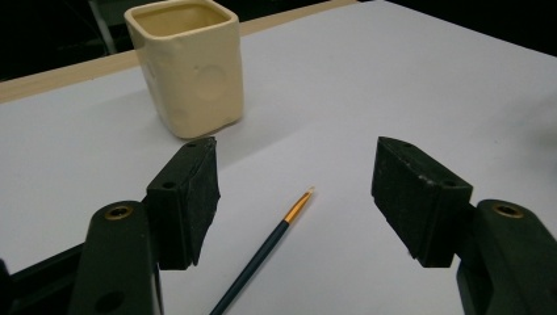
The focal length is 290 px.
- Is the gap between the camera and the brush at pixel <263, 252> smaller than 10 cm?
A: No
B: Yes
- A: No
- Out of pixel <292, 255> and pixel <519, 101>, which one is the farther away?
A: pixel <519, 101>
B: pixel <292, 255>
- A: pixel <519, 101>
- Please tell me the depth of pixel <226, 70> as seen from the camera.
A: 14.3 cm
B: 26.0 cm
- B: 26.0 cm
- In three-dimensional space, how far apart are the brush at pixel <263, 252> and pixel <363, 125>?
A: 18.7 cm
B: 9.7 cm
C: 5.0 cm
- A: 18.7 cm
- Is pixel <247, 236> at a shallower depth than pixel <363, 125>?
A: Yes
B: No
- A: Yes
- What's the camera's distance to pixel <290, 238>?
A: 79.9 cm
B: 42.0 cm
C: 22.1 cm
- C: 22.1 cm
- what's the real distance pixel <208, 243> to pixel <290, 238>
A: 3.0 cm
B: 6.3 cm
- B: 6.3 cm
